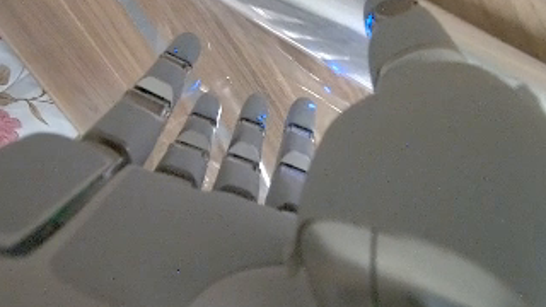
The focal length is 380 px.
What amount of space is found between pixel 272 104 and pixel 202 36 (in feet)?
0.215

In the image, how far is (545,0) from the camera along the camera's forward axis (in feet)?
0.479

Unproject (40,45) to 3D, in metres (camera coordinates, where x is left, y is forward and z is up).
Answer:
(0.248, 0.392, 0.107)

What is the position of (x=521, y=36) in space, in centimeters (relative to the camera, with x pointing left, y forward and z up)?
(-10.6, 15.9, 4.6)

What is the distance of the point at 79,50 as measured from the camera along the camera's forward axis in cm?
35.7

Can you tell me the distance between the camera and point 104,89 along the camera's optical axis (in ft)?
1.234

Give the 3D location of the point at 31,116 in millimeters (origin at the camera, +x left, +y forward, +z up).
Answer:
(290, 451, 42)

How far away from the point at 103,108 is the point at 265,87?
231 millimetres

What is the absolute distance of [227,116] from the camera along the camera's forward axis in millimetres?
295

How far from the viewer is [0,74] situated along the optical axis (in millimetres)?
444

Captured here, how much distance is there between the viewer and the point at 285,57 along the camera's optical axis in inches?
9.06

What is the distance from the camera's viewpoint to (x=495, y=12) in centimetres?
15.7

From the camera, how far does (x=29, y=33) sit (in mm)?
388

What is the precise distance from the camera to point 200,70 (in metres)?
0.279
